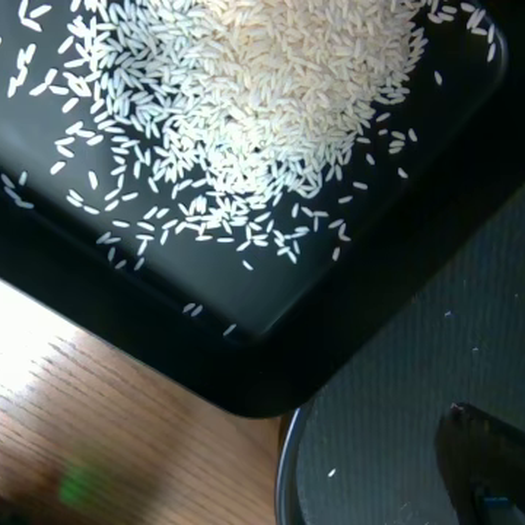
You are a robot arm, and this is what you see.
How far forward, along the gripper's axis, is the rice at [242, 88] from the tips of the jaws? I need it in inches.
4.5 inches
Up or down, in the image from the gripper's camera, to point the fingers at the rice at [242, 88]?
up
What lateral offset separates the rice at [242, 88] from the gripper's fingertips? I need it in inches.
right 0.4 inches
